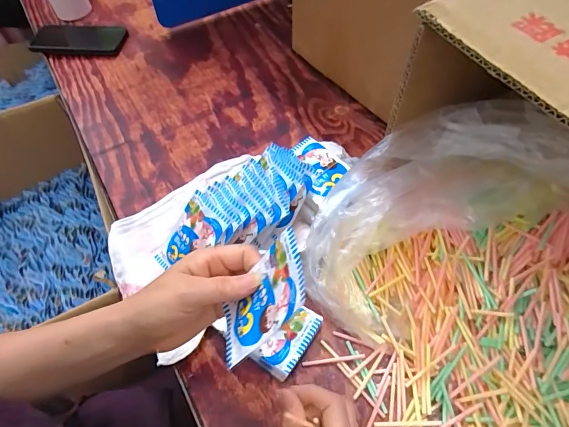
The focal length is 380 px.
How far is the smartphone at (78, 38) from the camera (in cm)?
71.5
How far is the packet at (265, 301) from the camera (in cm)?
29.1
